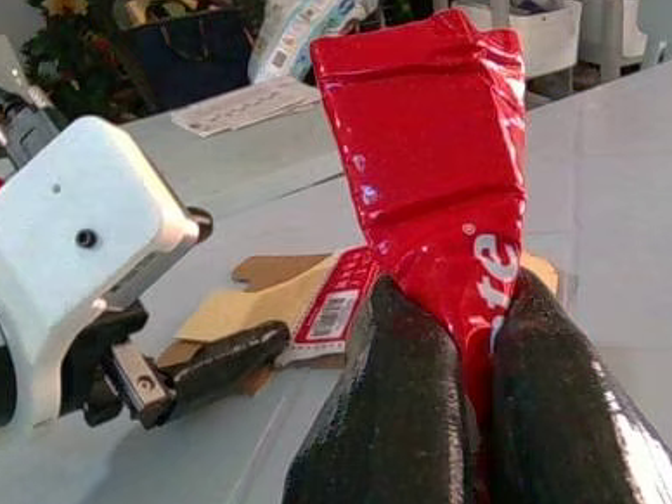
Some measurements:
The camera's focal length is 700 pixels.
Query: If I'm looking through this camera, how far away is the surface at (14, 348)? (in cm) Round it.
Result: 22 cm
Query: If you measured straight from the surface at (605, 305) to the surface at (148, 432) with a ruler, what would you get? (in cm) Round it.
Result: 21 cm
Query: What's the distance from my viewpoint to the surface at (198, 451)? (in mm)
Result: 271 mm
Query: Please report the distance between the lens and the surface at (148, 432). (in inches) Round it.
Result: 11 in
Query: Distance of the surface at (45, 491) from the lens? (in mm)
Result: 266 mm
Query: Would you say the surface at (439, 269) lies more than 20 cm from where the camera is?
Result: no
